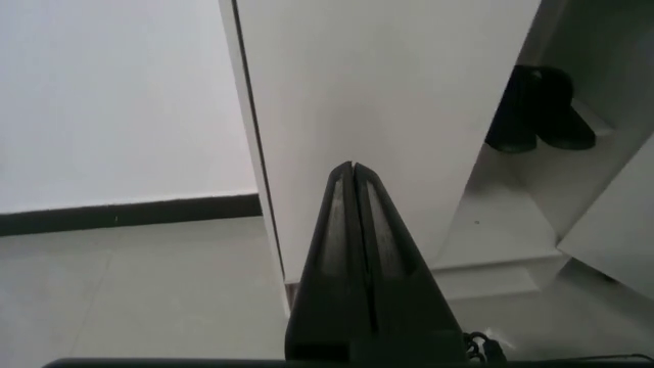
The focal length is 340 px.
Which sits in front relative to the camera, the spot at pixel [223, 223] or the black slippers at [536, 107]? The black slippers at [536, 107].
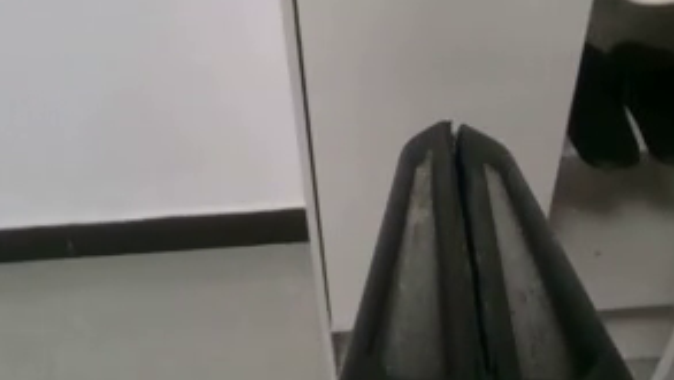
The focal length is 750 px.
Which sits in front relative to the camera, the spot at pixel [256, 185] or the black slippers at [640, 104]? The black slippers at [640, 104].
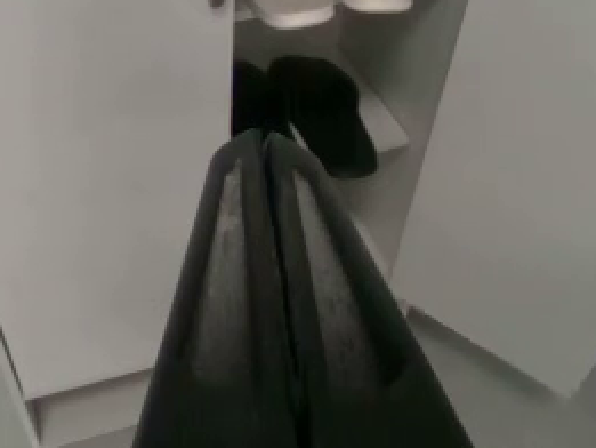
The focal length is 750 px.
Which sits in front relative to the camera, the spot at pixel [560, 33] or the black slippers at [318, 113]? The spot at pixel [560, 33].
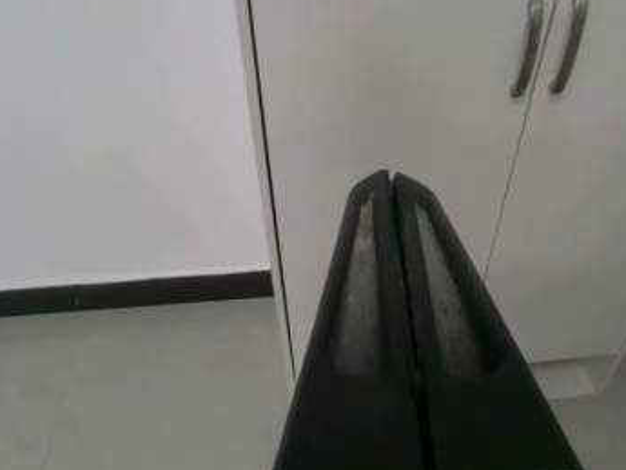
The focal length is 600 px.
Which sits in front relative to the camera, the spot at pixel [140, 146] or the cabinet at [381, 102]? The cabinet at [381, 102].
